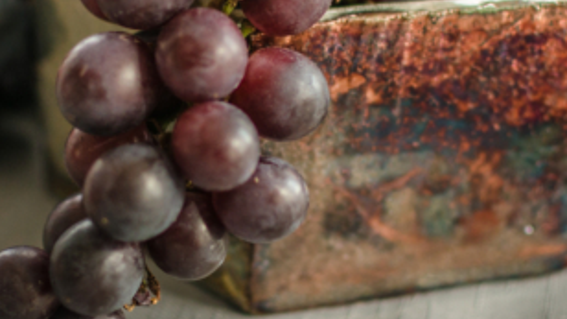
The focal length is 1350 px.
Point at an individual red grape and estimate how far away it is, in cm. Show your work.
Location: (109, 83)
Endpoints: (65, 115), (151, 54)
Span in pixels = √((151 − 65)² + (115 − 54)²) = 105 px
Physical span ≈ 1.6 cm
Depth = focal length × physical span ÷ span in pixels = 1350 × 1.6 ÷ 105 = 20.6 cm
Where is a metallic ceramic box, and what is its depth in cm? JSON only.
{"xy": [420, 133], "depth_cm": 23.1}
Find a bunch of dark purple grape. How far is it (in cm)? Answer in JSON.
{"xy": [205, 67], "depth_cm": 20.1}
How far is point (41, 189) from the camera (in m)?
0.281
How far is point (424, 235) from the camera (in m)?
0.240
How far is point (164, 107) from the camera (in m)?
0.214
